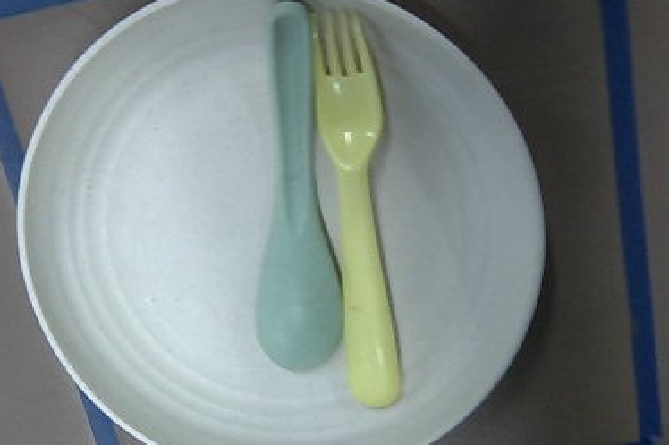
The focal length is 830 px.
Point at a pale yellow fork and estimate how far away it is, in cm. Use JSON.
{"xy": [347, 88], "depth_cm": 30.3}
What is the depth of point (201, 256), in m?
0.333
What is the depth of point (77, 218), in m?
0.323
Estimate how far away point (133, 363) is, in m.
0.343
